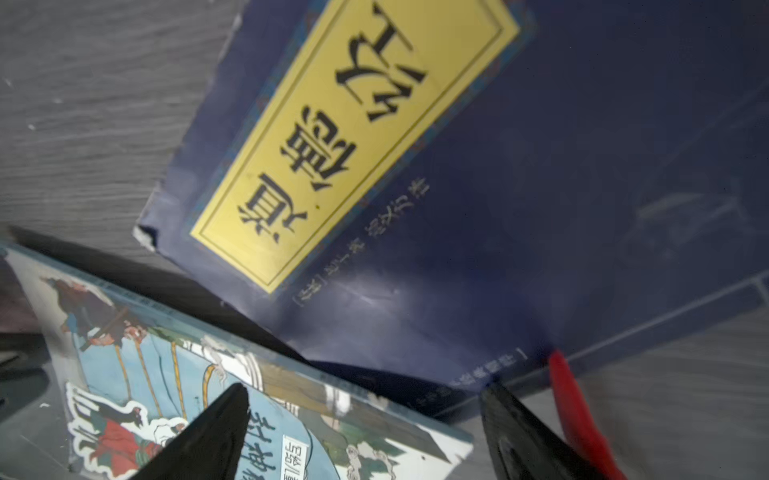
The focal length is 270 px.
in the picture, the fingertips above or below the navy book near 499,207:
below
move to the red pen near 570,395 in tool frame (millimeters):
53 right, 14 up, 9 back
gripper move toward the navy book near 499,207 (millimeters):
29 right, 63 up, 8 forward
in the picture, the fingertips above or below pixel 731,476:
above
